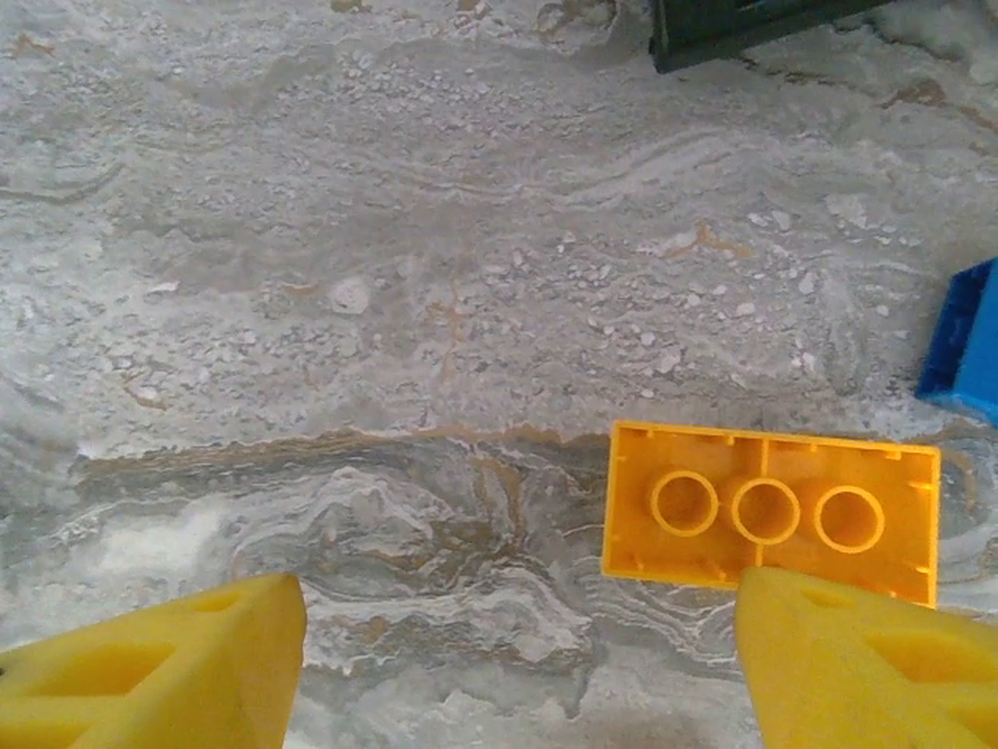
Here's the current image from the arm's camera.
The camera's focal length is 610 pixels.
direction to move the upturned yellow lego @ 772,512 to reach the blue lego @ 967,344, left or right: right
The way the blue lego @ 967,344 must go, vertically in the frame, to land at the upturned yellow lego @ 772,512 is down.
